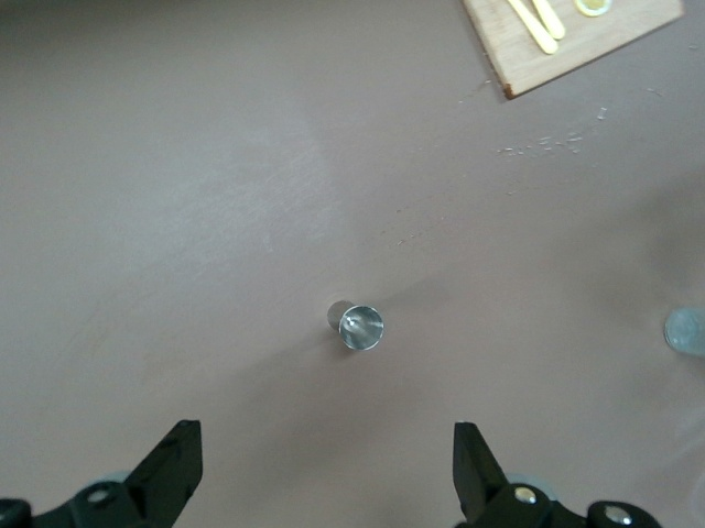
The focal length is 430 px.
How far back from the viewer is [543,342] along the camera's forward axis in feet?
2.04

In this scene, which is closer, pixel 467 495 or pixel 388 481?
pixel 467 495

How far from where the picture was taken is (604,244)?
0.64 metres

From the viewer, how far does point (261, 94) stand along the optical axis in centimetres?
53.9

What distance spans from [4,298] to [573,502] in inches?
31.65

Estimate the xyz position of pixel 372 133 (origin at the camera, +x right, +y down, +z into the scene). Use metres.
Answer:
(0.022, -0.180, 0.568)

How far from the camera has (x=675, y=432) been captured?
667mm

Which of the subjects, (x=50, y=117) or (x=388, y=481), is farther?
(x=388, y=481)

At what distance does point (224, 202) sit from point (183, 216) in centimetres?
5.1

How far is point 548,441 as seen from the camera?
2.042 feet

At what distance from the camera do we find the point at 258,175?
0.54 m

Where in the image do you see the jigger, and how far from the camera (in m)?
[360, 325], 0.455 m

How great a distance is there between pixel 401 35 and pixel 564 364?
0.52 meters

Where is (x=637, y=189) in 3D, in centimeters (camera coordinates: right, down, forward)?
(43.3, -12.2, 65.1)

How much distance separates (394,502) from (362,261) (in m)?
0.33

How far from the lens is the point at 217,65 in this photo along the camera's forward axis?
528 mm

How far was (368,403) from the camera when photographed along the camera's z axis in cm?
56.8

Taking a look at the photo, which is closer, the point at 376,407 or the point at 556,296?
the point at 376,407
